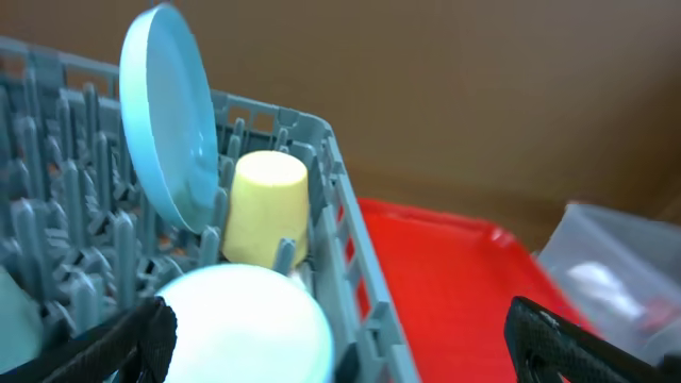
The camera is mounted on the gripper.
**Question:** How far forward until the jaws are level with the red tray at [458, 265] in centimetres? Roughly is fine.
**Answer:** 29

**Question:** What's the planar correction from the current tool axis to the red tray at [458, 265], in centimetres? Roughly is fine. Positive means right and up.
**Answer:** (15, -21)

